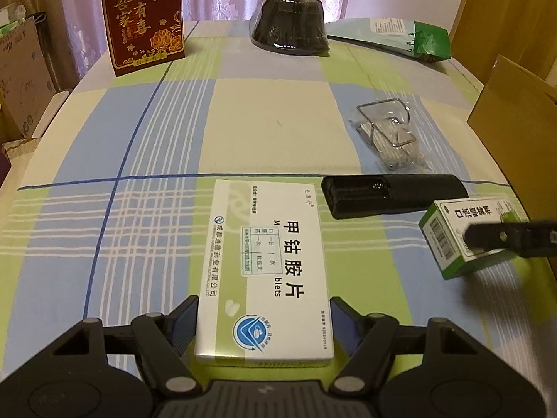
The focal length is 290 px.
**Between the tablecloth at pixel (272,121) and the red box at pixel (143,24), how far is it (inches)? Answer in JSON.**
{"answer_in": 9.0}

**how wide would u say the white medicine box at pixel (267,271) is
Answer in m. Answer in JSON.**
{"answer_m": 0.066}

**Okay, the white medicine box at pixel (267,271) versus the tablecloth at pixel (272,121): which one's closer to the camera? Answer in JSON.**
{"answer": "white medicine box"}

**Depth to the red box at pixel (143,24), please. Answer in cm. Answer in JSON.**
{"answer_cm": 27.7}

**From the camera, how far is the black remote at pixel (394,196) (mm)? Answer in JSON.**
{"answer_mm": 219}

